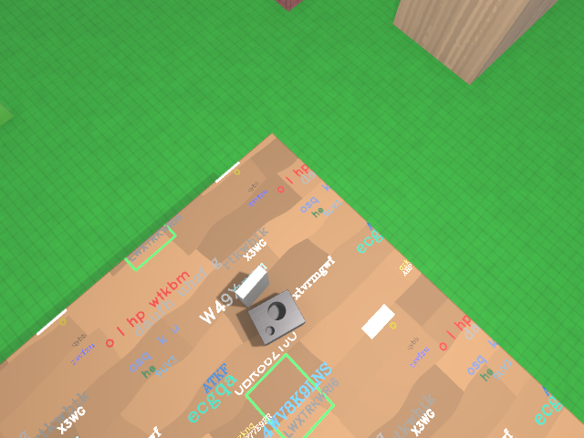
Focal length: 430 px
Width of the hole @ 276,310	25 mm
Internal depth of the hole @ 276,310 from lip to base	37 mm
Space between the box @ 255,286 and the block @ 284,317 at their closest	11 mm
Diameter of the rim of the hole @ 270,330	12 mm
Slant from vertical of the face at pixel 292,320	90°
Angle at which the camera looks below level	72°
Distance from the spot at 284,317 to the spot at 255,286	61 mm
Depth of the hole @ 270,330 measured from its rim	14 mm
